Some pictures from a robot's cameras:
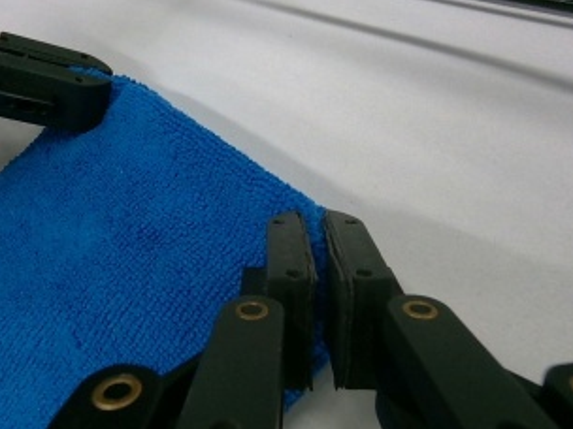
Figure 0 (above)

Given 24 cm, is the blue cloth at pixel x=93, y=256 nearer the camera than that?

yes

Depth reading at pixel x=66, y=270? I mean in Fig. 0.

11.9 cm

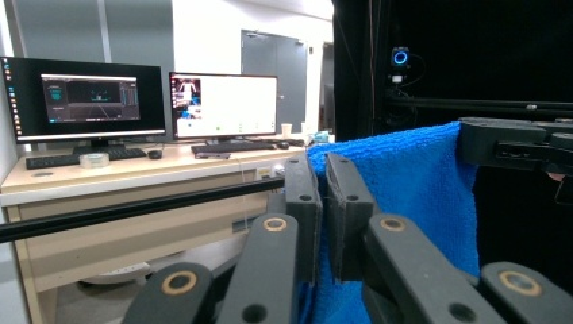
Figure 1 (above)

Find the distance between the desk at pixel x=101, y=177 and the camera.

108.3 cm

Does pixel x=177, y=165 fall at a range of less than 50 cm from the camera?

no

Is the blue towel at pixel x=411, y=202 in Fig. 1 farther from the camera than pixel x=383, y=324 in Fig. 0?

yes

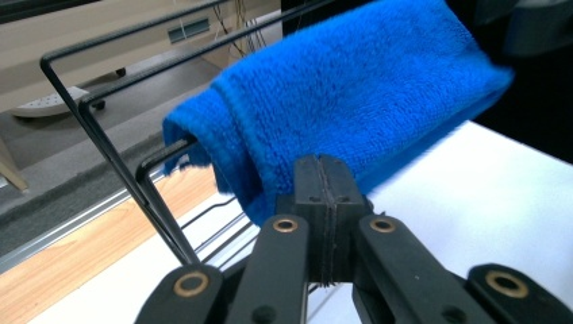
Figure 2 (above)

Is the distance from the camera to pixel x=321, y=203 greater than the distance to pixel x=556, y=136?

no

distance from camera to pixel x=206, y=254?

35.0 cm

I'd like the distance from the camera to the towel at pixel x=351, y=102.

13.9 cm

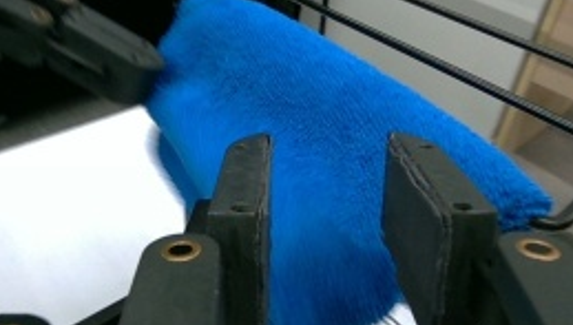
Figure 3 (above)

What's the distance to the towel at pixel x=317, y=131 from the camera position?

15.7 cm

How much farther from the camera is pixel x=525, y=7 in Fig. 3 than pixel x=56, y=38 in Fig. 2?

22.2 cm

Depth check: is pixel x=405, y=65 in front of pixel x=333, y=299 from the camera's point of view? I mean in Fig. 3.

no

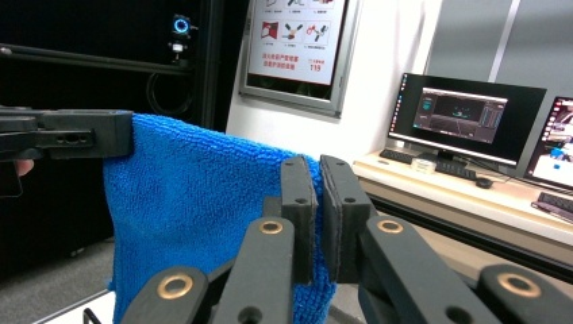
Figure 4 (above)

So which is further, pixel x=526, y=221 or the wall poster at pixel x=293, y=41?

the wall poster at pixel x=293, y=41

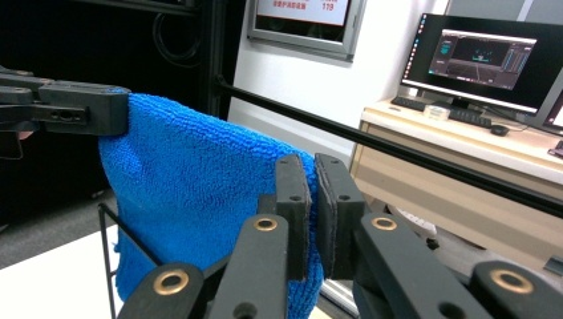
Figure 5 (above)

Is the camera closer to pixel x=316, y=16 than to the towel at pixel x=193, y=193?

no

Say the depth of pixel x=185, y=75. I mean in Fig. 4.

144.4 cm

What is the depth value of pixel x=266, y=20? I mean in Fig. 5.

146.7 cm

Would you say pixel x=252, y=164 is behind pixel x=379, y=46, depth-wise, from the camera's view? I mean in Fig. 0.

no

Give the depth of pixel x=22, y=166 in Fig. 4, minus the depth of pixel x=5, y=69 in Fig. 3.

-126.1 cm

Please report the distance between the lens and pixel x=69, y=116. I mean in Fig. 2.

150.0 cm

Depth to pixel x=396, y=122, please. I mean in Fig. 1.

140.1 cm

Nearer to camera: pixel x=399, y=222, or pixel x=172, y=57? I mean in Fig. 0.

pixel x=399, y=222

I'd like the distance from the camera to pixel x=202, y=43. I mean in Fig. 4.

134.5 cm

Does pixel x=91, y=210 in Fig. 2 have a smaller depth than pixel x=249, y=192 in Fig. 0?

no

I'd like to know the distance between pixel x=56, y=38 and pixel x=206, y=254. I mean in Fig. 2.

112.2 cm

